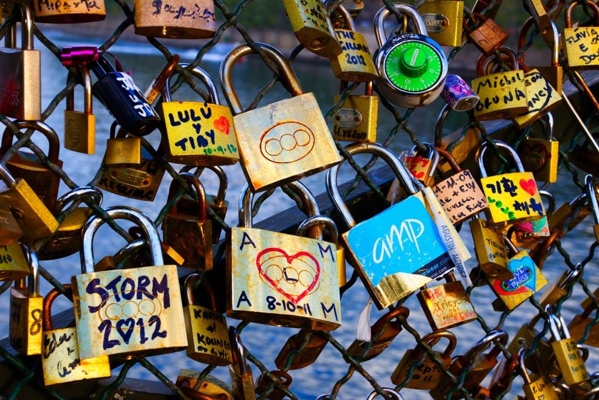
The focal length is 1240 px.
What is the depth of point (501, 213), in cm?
80.2
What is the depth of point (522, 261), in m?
0.849
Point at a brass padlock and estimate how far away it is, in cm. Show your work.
Pixel: (127, 300)
Endpoints: (110, 208), (138, 354)
Size in the image = sqrt((138 - 110)**2 + (354 - 208)**2) = 149 px
Physical size ~ 7.4 cm
Depth = focal length * physical size / size in the image = 1240 * 7.4 / 149 = 61.6 cm
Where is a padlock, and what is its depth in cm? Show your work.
Pixel: (394, 223)
Endpoints: (353, 144), (420, 286)
Size in the image = sqrt((420 - 353)**2 + (286 - 144)**2) = 157 px
Physical size ~ 9.0 cm
Depth = focal length * physical size / size in the image = 1240 * 9.0 / 157 = 71.1 cm
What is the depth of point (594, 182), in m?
0.943
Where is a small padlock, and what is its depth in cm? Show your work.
Pixel: (278, 130)
Endpoints: (238, 47), (301, 177)
Size in the image = sqrt((301 - 238)**2 + (177 - 47)**2) = 144 px
Physical size ~ 7.7 cm
Depth = focal length * physical size / size in the image = 1240 * 7.7 / 144 = 66.3 cm
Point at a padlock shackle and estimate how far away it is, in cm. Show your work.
Pixel: (368, 150)
Endpoints: (329, 196), (398, 159)
Size in the image = sqrt((398 - 329)**2 + (196 - 159)**2) = 78 px
Physical size ~ 4.6 cm
Depth = focal length * physical size / size in the image = 1240 * 4.6 / 78 = 73.1 cm
